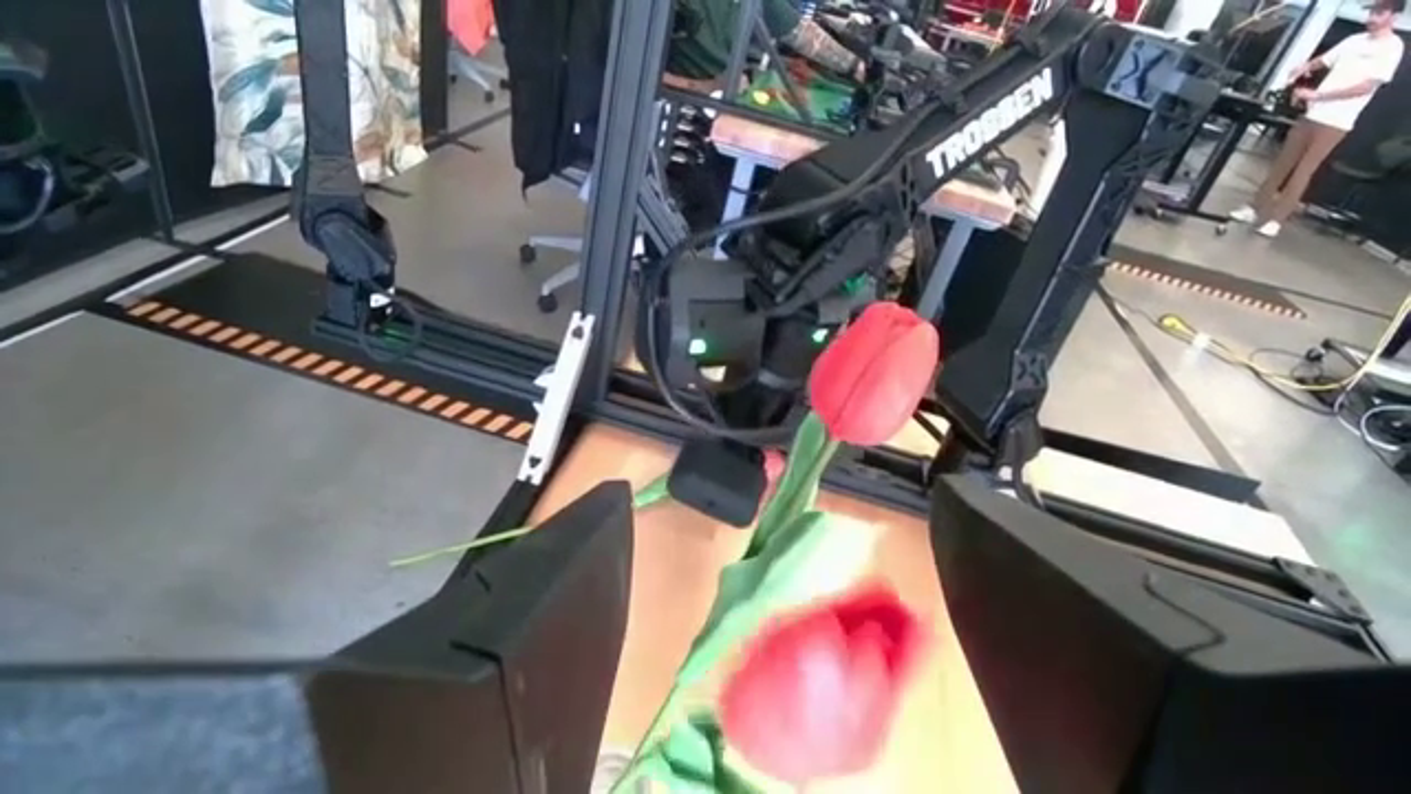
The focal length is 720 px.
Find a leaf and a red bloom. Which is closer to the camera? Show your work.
Leaf: at (252, 78), depth ≈ 254.2 cm
Red bloom: at (874, 371), depth ≈ 22.4 cm
Depths: 22.4 < 254.2
Closer to the camera: red bloom
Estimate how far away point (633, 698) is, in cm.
45.7
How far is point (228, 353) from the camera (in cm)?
210.0
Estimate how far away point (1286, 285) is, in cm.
459.7
